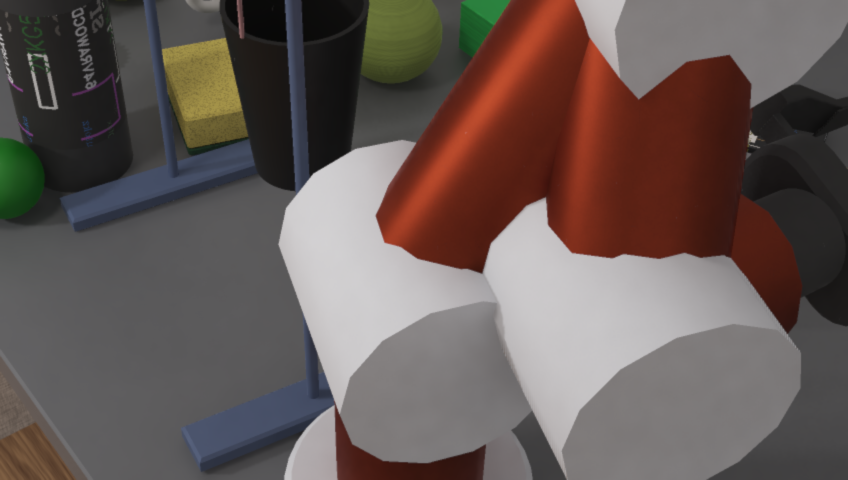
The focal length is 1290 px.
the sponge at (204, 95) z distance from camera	96.8 cm.
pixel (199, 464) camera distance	75.2 cm.
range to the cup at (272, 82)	69.9 cm.
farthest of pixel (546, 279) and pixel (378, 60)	Pixel (378, 60).
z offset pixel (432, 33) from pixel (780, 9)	51.4 cm.
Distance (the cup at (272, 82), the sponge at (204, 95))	28.2 cm.
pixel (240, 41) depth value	68.9 cm.
